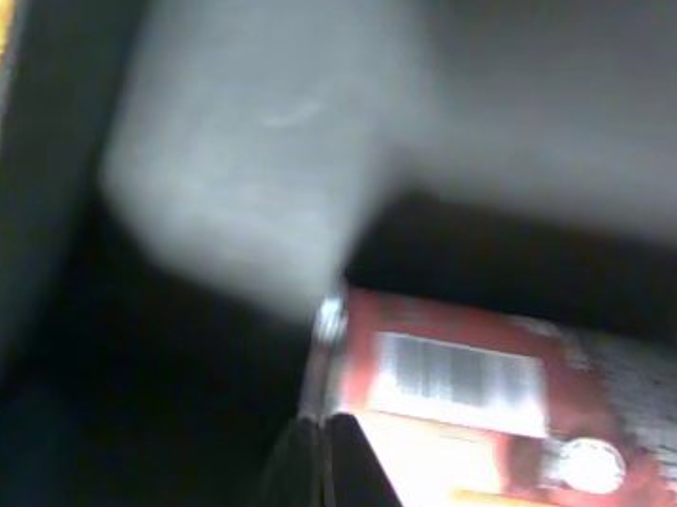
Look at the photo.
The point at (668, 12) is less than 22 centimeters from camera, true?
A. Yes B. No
A
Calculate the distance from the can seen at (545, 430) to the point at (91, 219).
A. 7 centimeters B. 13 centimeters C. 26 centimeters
B
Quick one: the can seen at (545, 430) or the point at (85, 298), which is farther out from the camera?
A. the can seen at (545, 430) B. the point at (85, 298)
B
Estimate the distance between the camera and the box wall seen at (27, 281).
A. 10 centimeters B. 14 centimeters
B
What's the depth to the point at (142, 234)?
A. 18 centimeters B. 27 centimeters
A
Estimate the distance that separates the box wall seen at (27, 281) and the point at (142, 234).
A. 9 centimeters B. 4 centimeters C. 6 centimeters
B
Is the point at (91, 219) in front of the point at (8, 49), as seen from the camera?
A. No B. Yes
A
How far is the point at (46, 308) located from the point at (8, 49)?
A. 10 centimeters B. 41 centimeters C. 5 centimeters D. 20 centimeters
A
